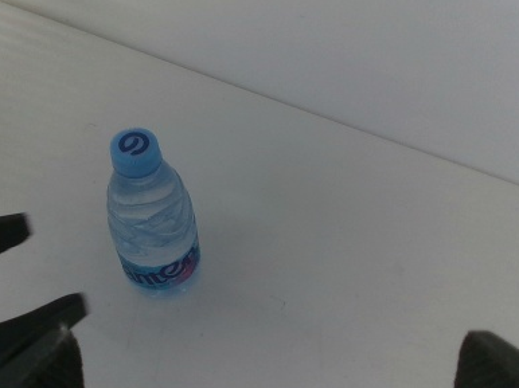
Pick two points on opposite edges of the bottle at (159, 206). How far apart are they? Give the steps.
Physical size ≈ 6.1 cm
Edge pixels: (108, 218), (190, 200)
Size in pixels = √((190 - 108)² + (218 - 200)²) = 84 px
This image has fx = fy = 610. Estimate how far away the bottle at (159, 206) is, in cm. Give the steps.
Distance = focal length · physical size / size in pixels = 610 · 6.1 / 84 = 44.3 cm
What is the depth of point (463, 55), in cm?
51.5
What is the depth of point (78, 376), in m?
0.12
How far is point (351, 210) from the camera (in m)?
0.56
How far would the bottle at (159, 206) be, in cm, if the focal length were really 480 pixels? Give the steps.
Distance = focal length · physical size / size in pixels = 480 · 6.1 / 84 = 34.9 cm
